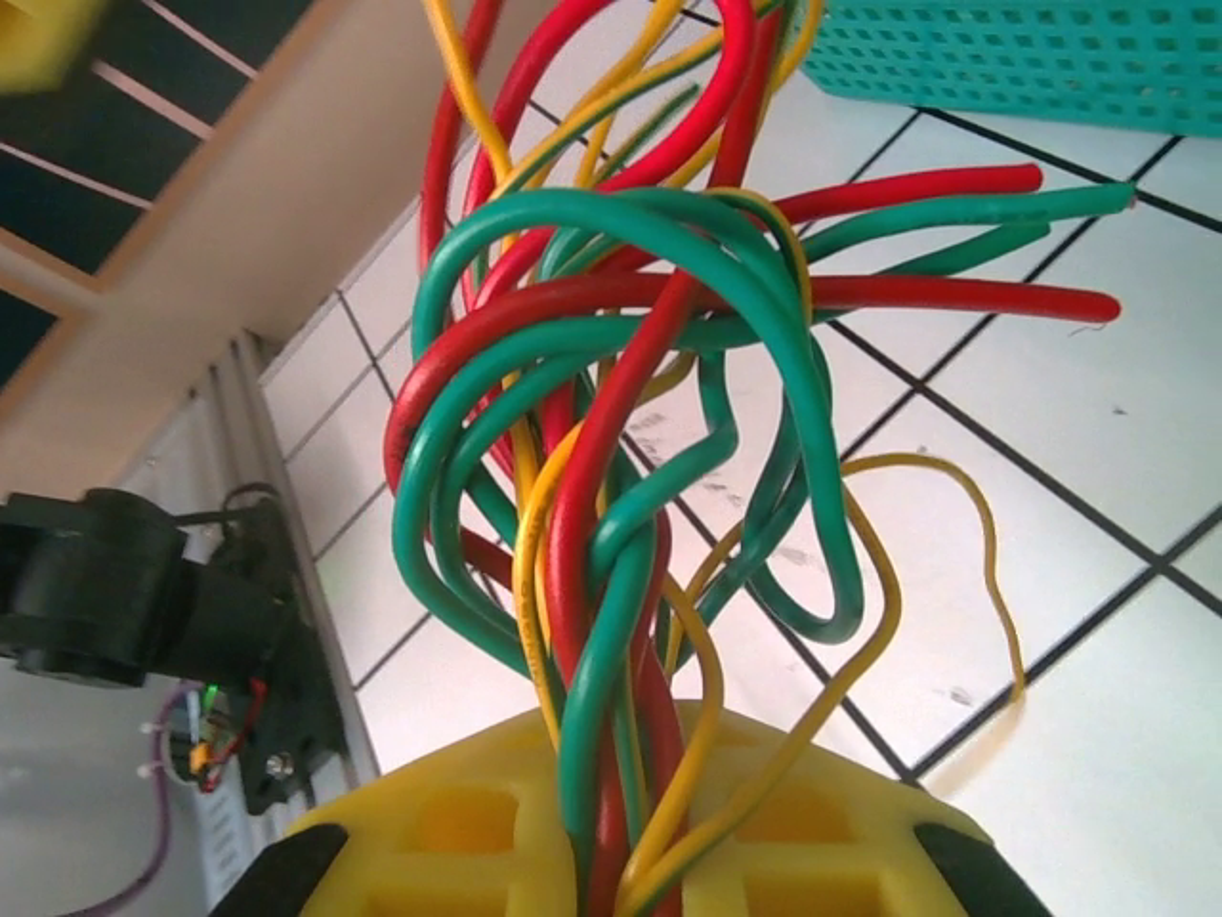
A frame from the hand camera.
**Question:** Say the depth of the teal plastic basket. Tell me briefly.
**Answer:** The teal plastic basket has a depth from the camera of 24.0cm.

